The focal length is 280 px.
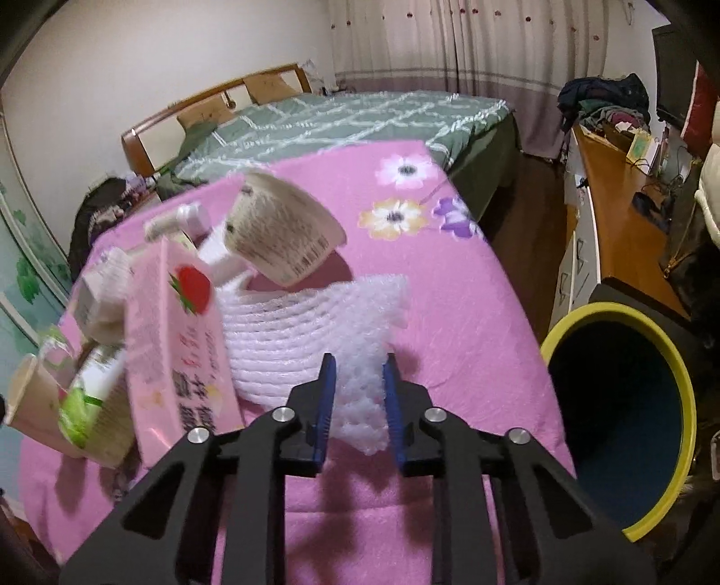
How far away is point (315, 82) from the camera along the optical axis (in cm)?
243.4

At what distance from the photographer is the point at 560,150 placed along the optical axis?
178.1cm

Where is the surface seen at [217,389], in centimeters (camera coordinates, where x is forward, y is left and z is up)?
(12.5, 7.3, -5.0)

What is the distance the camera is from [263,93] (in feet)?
6.26

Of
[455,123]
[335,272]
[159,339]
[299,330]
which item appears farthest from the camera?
[455,123]

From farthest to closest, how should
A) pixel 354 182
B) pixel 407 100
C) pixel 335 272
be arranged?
pixel 407 100
pixel 354 182
pixel 335 272

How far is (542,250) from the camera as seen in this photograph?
1283 millimetres

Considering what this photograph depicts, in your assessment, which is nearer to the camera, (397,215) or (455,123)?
(397,215)

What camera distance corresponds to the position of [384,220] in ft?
0.81

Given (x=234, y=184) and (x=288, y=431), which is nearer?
(x=288, y=431)

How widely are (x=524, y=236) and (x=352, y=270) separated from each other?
61.14 inches

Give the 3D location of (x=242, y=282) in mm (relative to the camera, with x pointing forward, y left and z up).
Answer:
(211, 93, 9)

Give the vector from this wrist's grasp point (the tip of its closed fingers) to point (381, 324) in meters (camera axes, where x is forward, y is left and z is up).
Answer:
(0.014, -0.012, 0.021)

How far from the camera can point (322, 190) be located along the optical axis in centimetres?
29.5

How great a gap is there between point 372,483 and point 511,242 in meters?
1.56

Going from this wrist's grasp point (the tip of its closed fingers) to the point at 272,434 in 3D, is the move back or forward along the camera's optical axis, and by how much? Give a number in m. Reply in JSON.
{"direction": "back", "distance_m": 0.063}

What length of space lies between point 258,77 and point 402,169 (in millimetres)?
2607

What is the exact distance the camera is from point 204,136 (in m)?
1.50

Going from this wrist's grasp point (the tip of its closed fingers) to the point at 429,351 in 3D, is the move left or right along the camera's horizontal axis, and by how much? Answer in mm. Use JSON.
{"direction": "right", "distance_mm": 41}

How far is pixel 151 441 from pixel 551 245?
5.733 feet

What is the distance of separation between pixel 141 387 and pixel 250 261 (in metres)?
0.10

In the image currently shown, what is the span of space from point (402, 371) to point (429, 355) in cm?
1.9

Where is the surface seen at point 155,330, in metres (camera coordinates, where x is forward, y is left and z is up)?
(0.106, 0.097, -0.018)

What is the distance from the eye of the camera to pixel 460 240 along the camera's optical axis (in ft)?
0.69

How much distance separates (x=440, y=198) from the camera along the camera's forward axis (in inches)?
9.85

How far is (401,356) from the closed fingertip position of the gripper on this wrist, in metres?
0.04

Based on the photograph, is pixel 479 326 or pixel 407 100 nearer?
pixel 479 326
